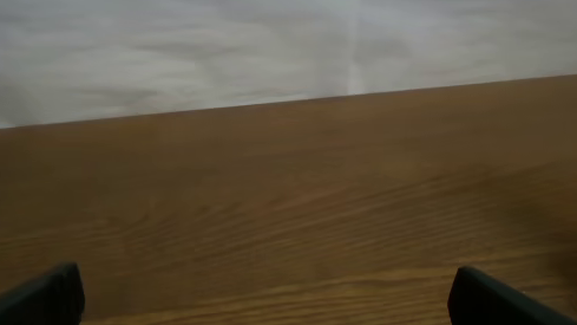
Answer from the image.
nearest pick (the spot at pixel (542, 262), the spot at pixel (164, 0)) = The spot at pixel (542, 262).
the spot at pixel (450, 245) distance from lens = 0.365 meters.
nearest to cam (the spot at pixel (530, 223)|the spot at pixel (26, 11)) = The spot at pixel (530, 223).
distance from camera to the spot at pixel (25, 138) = 0.542 meters.
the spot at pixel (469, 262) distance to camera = 0.346 meters.
